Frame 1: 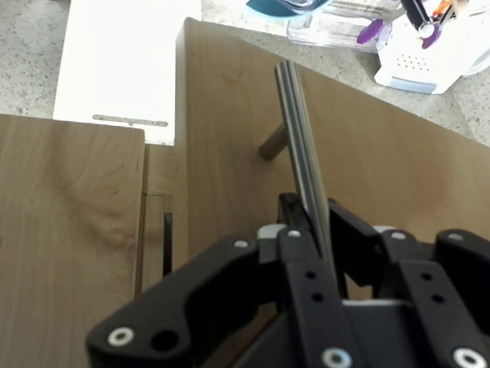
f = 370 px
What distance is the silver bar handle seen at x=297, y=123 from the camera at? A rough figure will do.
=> 17 cm
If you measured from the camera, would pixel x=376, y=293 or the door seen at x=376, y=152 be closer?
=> Pixel x=376, y=293
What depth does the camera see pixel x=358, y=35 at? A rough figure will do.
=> 96 cm
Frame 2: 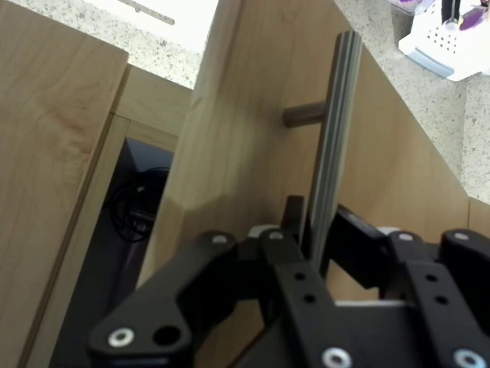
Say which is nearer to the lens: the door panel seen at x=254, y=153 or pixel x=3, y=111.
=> The door panel seen at x=254, y=153
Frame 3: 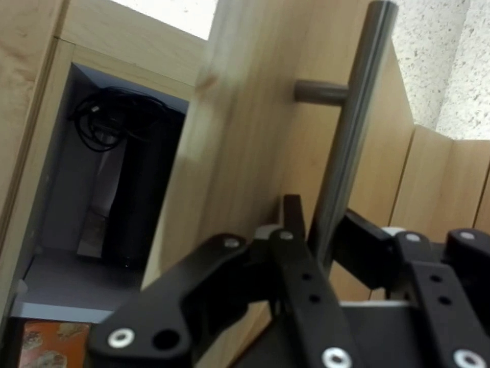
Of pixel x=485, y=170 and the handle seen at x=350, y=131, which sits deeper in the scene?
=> Pixel x=485, y=170
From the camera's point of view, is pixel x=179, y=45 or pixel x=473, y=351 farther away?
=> Pixel x=179, y=45
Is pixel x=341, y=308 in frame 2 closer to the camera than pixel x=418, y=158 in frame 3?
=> Yes
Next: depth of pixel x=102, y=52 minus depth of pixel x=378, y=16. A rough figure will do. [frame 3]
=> 22 cm
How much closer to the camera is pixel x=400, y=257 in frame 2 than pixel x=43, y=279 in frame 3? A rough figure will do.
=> 37 cm
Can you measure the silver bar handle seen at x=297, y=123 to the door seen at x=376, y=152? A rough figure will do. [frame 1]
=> 11 cm
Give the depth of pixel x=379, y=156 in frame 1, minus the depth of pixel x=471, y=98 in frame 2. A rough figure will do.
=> -72 cm
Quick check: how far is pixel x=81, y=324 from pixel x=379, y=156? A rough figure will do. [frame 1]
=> 22 cm
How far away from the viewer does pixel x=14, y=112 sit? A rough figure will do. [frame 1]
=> 63 cm
